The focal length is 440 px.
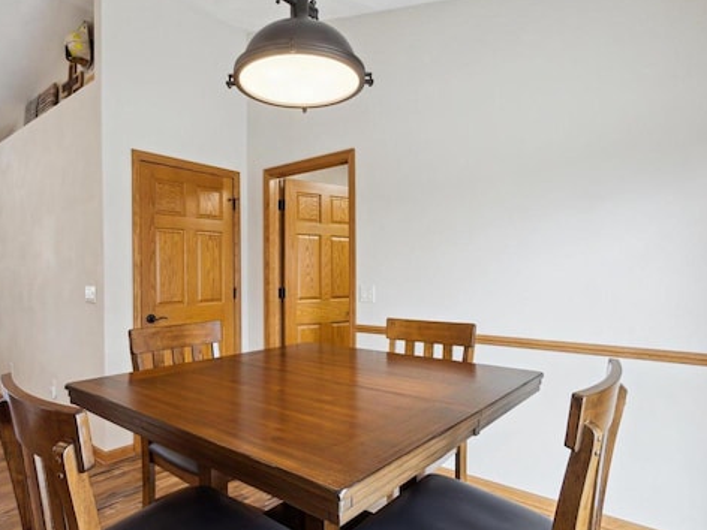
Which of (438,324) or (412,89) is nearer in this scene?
(438,324)

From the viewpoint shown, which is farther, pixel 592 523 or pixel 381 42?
pixel 381 42

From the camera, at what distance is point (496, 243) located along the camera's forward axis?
2.52 metres

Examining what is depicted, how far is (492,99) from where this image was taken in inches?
100

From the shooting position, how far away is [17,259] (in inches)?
145

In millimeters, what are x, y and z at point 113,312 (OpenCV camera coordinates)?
(-1532, 300, 2718)

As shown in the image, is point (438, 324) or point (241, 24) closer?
point (438, 324)

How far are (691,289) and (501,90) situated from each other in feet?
4.41

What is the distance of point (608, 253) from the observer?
7.29 ft

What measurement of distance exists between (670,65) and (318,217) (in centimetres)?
250

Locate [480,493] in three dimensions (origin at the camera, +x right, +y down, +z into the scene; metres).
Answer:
(0.38, 0.69, 1.36)

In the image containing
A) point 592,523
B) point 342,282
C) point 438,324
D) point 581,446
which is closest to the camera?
point 581,446

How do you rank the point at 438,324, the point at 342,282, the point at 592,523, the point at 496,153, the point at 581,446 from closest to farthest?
the point at 581,446 < the point at 592,523 < the point at 438,324 < the point at 496,153 < the point at 342,282

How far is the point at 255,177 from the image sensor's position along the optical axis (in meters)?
3.62

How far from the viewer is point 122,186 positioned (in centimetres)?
277

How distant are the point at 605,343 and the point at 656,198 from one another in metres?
0.71

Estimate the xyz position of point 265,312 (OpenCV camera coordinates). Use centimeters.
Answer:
(-72, 39, 356)

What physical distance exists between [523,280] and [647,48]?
3.91 ft

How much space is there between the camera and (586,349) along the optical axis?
2268 mm

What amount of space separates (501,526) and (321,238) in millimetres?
2898

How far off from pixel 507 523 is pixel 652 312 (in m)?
1.41

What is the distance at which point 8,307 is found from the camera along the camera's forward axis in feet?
12.6

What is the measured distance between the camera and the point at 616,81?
2.21 m
